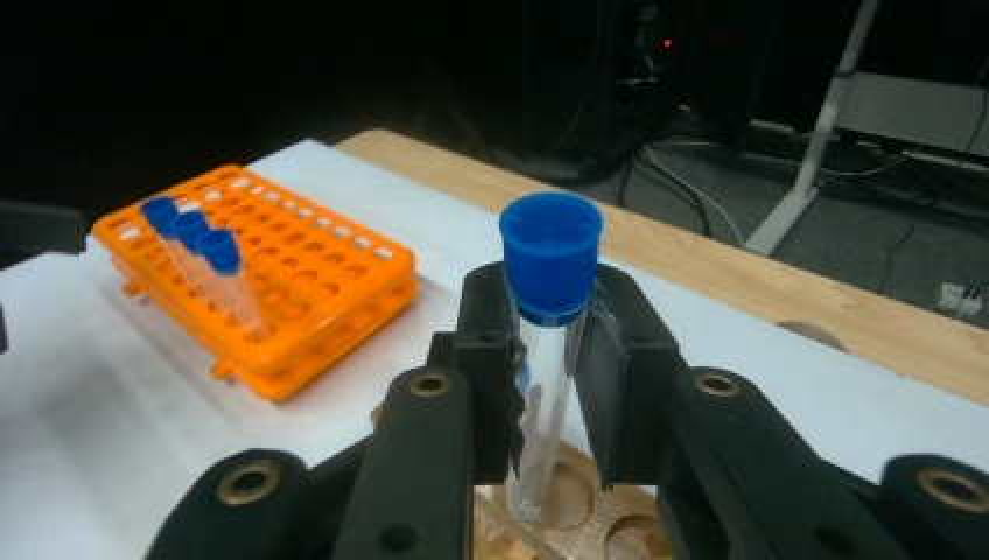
Input: From the camera's point of view, which is nearer: the orange rack or the blue-capped test tube located at (218, 246)? Reply in plain English.
Output: Depth-wise, of the orange rack and the blue-capped test tube located at (218, 246), the nearer is the blue-capped test tube.
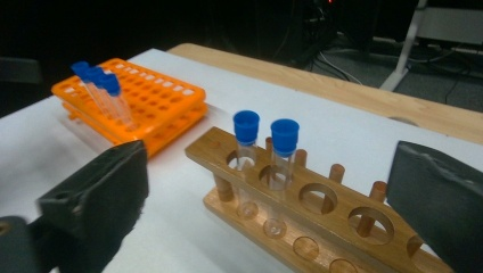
Input: From the camera's point of view, which is nearer: the orange rack located at (165, 100) or the wooden tube rack located at (322, 246)? Reply in plain English.
Output: Depth-wise, of the orange rack located at (165, 100) and the wooden tube rack located at (322, 246), the nearer is the wooden tube rack.
